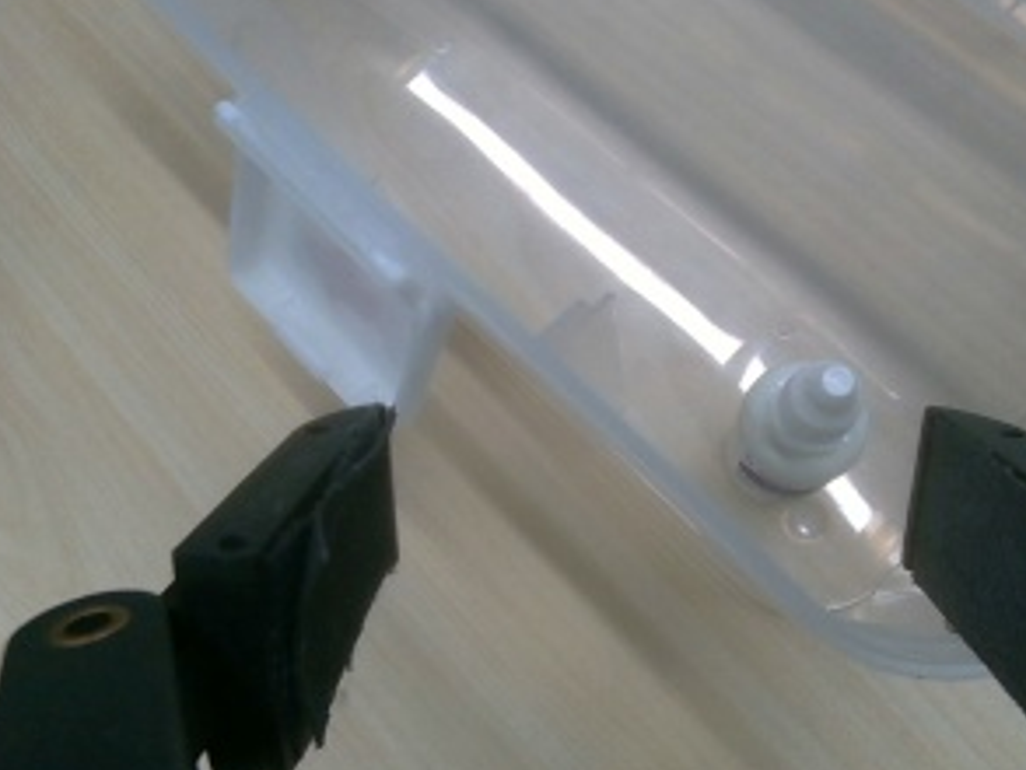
Would you mind estimating how wide the white bottle is (mm)? A rough figure will do. Spell it out.
thirty-one millimetres
What's the camera depth reading for the white bottle (mm)? A rough figure will do. Spell it out.
one hundred sixty-three millimetres
Along the viewing direction, how far away is the box (mm)? A rough figure will do. Spell it out.
two hundred fifty-one millimetres
